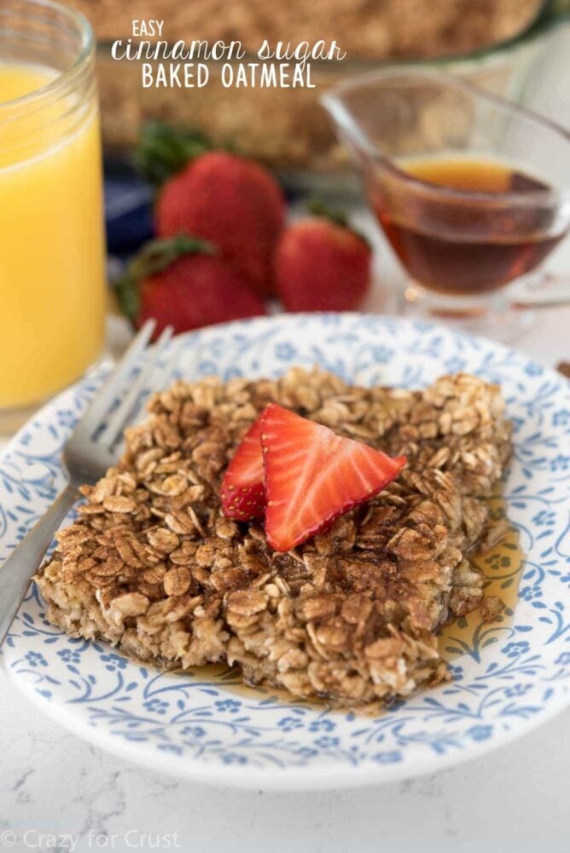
nearer of the red strawberry @ (183, 287) and the strawberry slice @ (316, 475): The strawberry slice
the whole strawberry @ (226, 211) depth from viewpoint: 53.8cm
3D dist the red strawberry @ (183, 287) to the green strawberry stem @ (154, 265): 1.2cm
far object the baked oatmeal square @ (310, 590) vs the green strawberry stem @ (154, 265): The green strawberry stem
